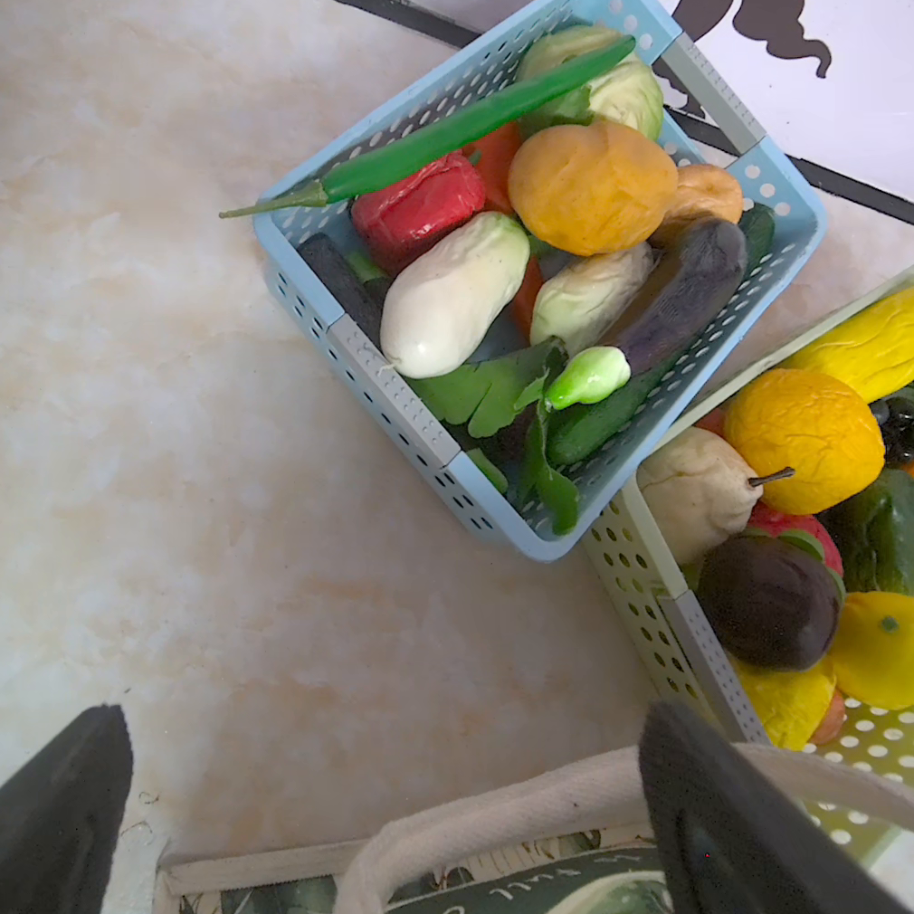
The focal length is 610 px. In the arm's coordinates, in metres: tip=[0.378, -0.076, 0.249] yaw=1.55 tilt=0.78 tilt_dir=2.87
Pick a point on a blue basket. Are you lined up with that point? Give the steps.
Blue basket: pixel (499, 509)
Going straight down, the gripper lands at: (266, 633)
Error right in the image ≈ 0.095 m
Error up in the image ≈ 0.052 m
Image right, in the arm's axes = (cos(yaw), sin(yaw)) = (cos(1.55), sin(1.55)) = (0.021, 1.000)
Image up, in the arm's axes = (-sin(yaw), cos(yaw)) = (-1.000, 0.021)
Move = error right · image right + error up · image up = 0.095 · (0.021, 1.000) + 0.052 · (-1.000, 0.021) = (-0.050, 0.096) m
Goal = tip + move = (0.378, -0.076) + (-0.050, 0.096) = (0.328, 0.020) m
Distance to move = √((-0.050)² + 0.096²) = 0.108 m
Lined up (within 0.02 m)? 0.108 ≥ 0.02, so no
